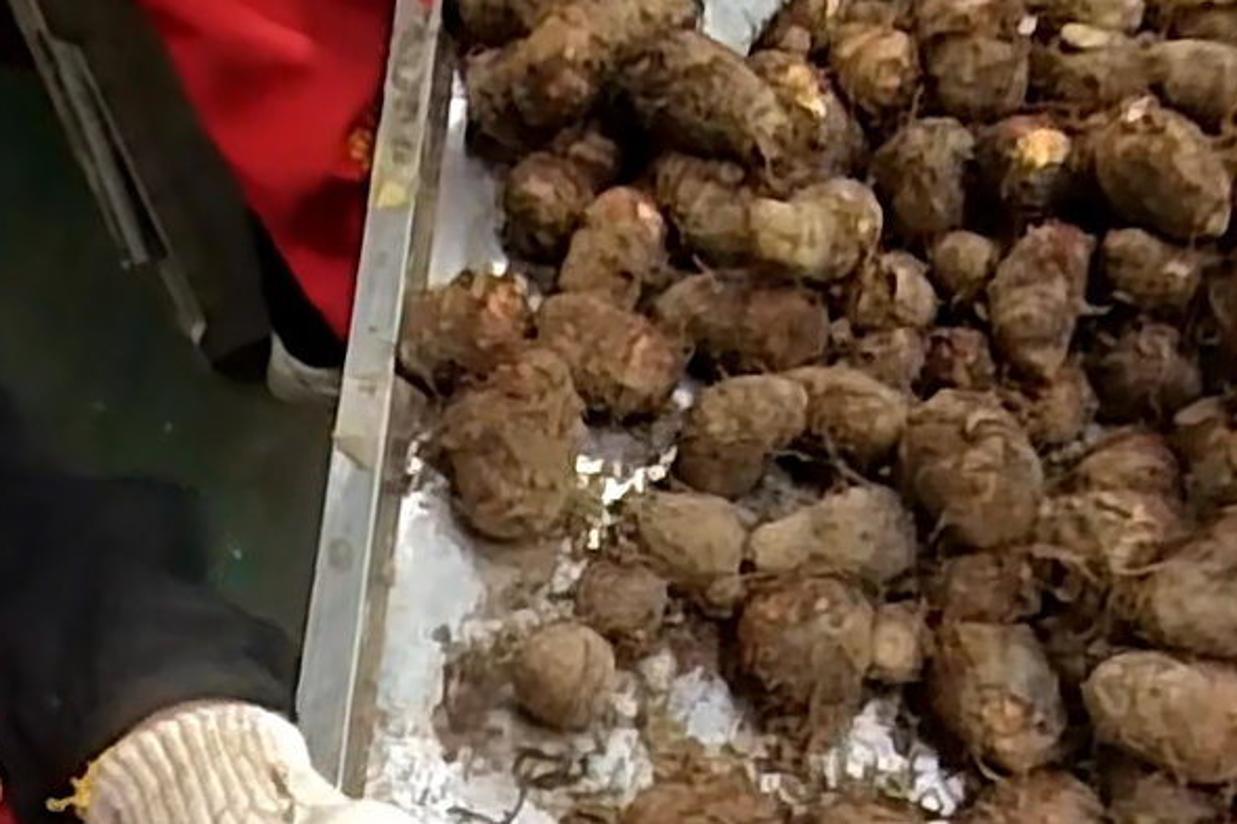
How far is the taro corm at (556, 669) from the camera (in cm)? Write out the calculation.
Opposite edges: (566, 619), (566, 732)
Real size ≈ 4.2 cm
Size in the image = 732 - 619 = 113 px
Focal length ≈ 1320 px
Depth = focal length × real size / size in the image = 1320 × 4.2 / 113 = 49.1 cm
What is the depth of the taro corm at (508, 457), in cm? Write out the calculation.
Opposite edges: (516, 350), (516, 545)
Real size ≈ 7.5 cm
Size in the image = 545 - 350 = 195 px
Depth = focal length × real size / size in the image = 1320 × 7.5 / 195 = 50.8 cm
